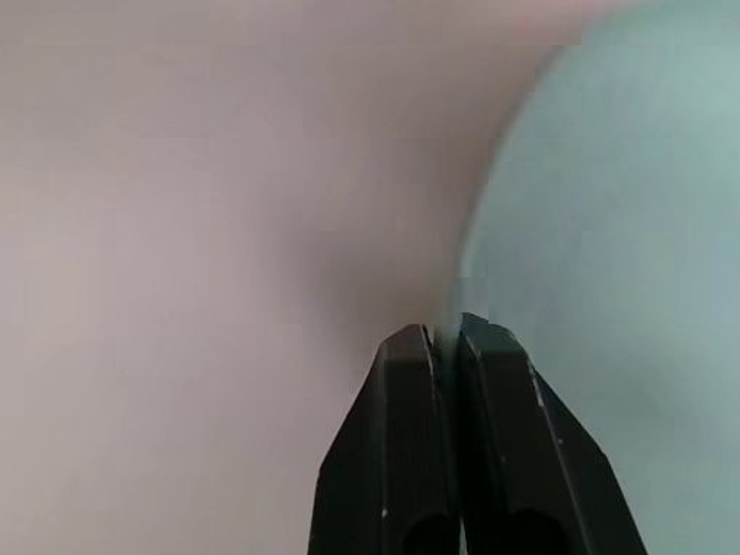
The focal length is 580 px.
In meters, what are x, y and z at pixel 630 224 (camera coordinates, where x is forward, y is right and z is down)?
(0.136, 0.063, -0.013)

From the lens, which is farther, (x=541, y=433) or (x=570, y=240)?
(x=570, y=240)

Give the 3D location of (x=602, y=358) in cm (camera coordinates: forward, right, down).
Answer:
(12.9, 5.3, 1.8)

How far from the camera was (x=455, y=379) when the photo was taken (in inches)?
3.34

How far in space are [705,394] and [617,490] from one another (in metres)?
0.094

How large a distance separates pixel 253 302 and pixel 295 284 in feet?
0.043

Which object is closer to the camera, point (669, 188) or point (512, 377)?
point (512, 377)

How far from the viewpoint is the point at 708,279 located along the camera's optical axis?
144 millimetres

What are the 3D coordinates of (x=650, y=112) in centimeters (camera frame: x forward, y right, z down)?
(14.1, 7.0, -4.1)

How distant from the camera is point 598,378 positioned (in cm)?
12.7

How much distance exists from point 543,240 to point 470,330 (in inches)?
1.88

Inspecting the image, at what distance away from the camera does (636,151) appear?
0.139 m

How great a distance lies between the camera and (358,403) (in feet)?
0.247

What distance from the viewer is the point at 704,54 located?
0.479 ft

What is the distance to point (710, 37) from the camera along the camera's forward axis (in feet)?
0.478

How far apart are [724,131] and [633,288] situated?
5.5 centimetres

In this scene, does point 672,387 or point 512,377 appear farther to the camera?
point 672,387

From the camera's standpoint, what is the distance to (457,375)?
84 millimetres

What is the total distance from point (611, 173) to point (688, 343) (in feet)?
0.153

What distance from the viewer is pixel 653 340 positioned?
0.135 meters

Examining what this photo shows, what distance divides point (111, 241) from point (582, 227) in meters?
0.125
